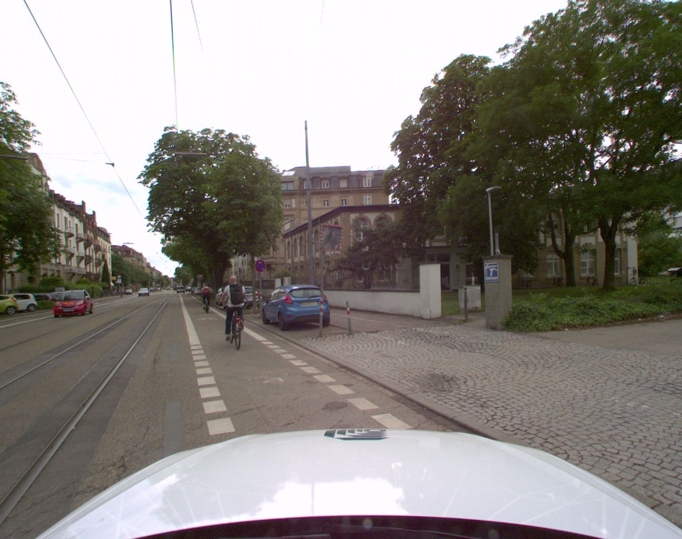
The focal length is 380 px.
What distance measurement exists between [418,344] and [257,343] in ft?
13.4

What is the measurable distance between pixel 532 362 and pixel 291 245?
44532 mm

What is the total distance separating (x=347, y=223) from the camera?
34187 mm

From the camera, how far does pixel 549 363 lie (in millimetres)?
6322

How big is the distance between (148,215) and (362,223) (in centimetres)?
2181

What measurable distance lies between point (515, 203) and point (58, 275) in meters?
65.1

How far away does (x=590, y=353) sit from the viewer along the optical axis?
673cm

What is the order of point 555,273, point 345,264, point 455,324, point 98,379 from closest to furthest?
1. point 98,379
2. point 455,324
3. point 345,264
4. point 555,273

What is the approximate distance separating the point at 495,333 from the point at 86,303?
78.7ft

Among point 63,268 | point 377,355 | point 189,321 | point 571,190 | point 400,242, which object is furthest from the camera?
point 63,268

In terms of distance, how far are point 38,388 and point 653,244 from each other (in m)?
55.6

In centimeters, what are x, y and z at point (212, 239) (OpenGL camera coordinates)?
(-1215, 278, -3675)

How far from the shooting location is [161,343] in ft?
31.8

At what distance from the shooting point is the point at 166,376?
6321 mm

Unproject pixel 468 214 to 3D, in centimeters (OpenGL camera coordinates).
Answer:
(637, 268, -1885)

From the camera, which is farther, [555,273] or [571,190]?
[555,273]

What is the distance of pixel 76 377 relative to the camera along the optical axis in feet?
21.1

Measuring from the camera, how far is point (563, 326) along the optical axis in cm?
940

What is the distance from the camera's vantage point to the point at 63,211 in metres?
69.7

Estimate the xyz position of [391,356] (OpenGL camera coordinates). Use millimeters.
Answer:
(1043, -1763, -7680)

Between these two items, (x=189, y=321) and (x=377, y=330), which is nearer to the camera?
(x=377, y=330)

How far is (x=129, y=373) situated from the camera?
260 inches

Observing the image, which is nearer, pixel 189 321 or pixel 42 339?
pixel 42 339
